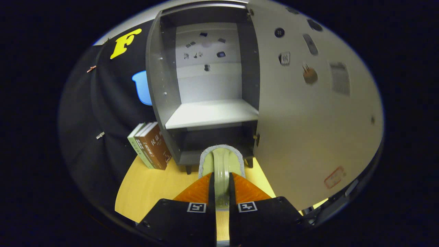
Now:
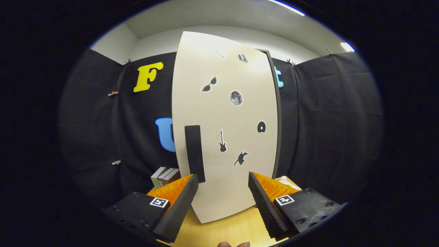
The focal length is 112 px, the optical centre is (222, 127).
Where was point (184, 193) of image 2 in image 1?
on the gripper
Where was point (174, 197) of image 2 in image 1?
on the gripper
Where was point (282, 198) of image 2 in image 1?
on the gripper
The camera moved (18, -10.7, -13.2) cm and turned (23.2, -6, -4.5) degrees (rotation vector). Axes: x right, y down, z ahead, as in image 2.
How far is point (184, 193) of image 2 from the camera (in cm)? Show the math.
Match in image 1: it moves with the camera, so can't triangulate
Depth ≈ 9.3 cm
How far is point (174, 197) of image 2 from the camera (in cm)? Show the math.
Match in image 1: it moves with the camera, so can't triangulate
Depth ≈ 8.3 cm
